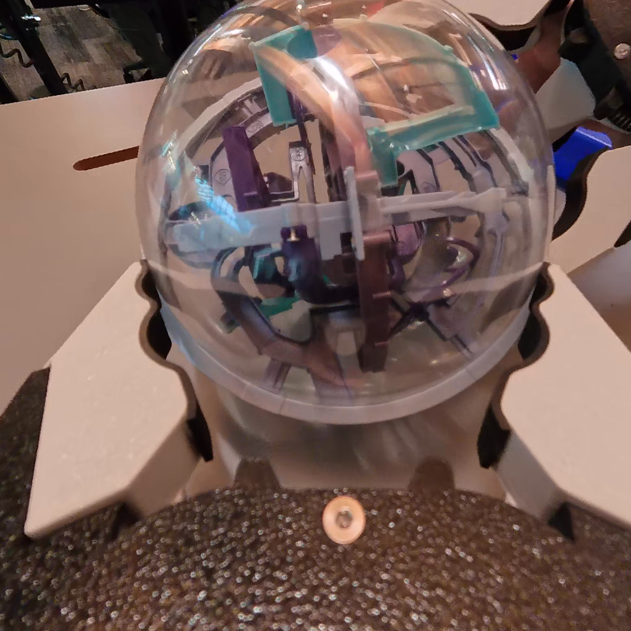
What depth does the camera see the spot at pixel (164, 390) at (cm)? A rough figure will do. approx. 8 centimetres
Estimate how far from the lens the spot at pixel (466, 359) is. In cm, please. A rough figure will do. approx. 11 centimetres
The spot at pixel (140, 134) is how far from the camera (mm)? approx. 347 millimetres
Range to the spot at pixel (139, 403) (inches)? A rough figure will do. approx. 3 inches
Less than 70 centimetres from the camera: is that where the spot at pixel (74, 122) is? yes
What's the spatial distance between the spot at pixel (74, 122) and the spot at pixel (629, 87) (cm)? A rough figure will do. approx. 45 centimetres
